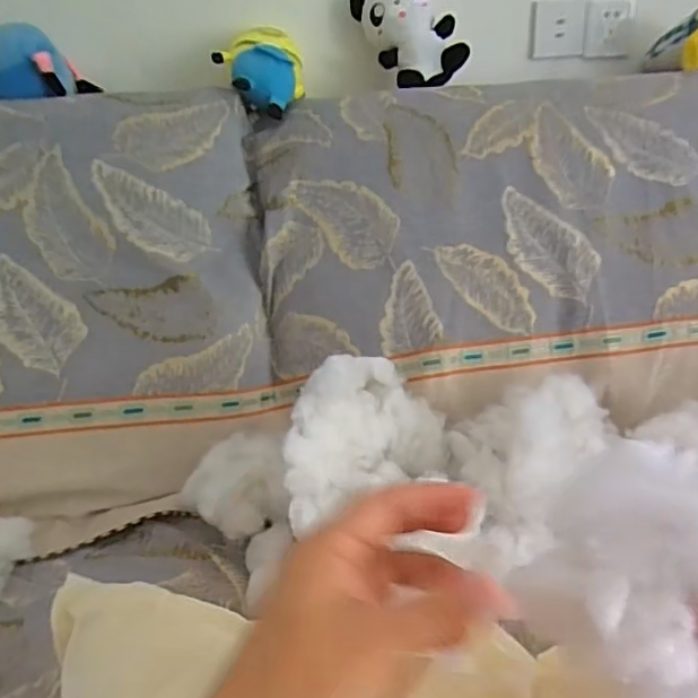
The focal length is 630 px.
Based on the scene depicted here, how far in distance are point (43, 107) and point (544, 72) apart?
0.831m

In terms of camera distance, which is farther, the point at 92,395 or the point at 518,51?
the point at 518,51

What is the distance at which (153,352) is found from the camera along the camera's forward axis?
2.711 ft

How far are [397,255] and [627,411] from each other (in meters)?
0.378

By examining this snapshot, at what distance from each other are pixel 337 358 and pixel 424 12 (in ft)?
2.161

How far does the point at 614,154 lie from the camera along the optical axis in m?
0.900

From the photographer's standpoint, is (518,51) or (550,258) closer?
(550,258)

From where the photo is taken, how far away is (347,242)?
34.04 inches

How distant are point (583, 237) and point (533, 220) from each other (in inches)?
2.85

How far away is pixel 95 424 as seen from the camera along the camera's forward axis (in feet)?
2.634

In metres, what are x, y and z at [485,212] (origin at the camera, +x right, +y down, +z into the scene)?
(0.188, -0.188, 0.868)

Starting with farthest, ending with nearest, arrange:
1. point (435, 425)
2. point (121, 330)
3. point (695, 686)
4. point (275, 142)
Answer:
point (275, 142)
point (121, 330)
point (435, 425)
point (695, 686)

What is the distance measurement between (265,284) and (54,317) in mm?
283

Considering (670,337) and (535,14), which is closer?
(670,337)

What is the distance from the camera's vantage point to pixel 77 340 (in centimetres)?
82.2

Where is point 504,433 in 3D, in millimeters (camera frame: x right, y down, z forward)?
(185, 100, 749)

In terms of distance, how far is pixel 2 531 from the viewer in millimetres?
724

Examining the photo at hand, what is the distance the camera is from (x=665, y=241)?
2.867 feet

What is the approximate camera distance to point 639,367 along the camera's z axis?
2.763 feet

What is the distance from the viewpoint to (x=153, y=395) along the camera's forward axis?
32.27 inches

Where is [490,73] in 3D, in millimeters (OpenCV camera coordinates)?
(253, -491, 1124)

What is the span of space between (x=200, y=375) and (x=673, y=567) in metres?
0.675

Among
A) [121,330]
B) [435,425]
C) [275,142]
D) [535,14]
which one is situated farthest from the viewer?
[535,14]
